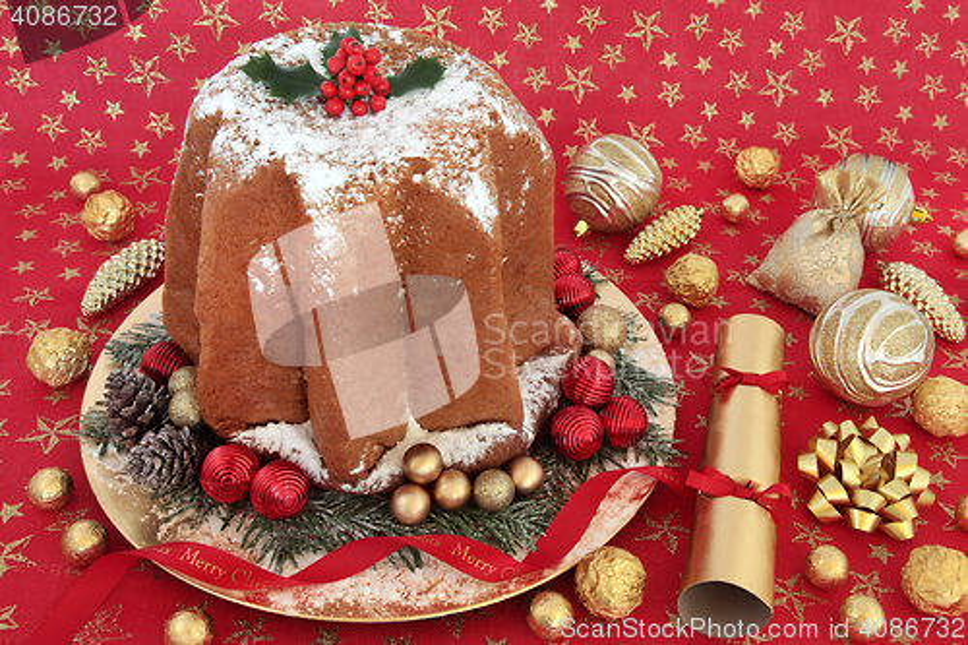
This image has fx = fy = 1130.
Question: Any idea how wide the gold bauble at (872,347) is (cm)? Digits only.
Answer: 6.9

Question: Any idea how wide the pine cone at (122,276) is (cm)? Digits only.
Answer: 2.5

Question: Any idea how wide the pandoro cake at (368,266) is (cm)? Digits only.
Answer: 22.4

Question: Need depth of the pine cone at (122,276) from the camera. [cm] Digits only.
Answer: 72.5

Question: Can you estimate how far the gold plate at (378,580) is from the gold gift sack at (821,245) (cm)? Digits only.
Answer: 35.8

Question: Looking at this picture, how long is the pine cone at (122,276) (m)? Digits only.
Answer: 0.067

